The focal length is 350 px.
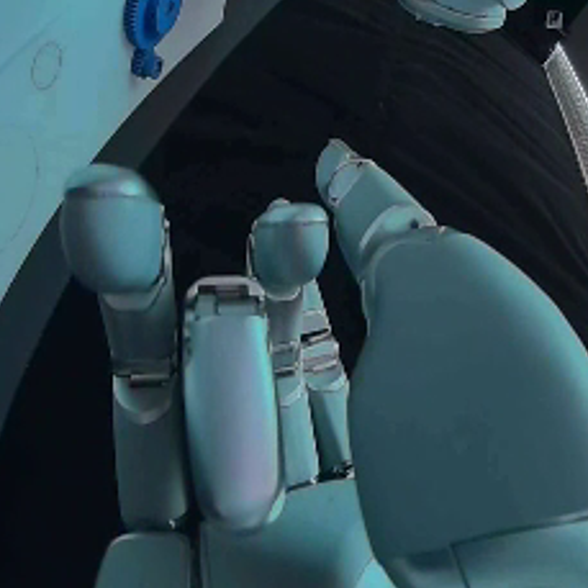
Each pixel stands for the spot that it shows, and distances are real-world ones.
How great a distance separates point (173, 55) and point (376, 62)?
115.3 centimetres

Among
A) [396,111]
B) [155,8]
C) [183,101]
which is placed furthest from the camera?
[396,111]

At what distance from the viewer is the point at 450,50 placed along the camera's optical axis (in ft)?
5.172

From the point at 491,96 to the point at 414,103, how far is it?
0.759 m

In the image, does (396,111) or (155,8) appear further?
(396,111)

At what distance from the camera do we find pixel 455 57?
5.113ft

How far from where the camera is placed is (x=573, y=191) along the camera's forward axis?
1.583m

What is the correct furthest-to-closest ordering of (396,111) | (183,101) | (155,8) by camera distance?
(396,111), (183,101), (155,8)

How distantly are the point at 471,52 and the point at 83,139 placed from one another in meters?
2.192

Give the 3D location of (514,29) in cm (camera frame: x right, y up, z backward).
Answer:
(185.8, 190.3, -224.4)

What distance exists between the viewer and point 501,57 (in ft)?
6.285

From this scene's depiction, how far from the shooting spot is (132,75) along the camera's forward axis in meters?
0.256

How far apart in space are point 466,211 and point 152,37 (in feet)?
3.694

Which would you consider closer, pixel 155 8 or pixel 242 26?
pixel 155 8

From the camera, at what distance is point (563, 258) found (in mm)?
1251

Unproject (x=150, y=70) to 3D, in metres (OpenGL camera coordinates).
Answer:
(-0.123, 0.140, -0.251)

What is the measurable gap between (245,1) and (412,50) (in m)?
1.274

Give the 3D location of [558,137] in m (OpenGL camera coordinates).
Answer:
(1.811, 0.890, -1.820)

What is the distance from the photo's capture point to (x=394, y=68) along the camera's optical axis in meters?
1.259

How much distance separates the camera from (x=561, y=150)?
5.685 ft

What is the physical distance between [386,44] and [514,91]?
114.5cm

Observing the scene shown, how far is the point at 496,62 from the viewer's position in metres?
1.819
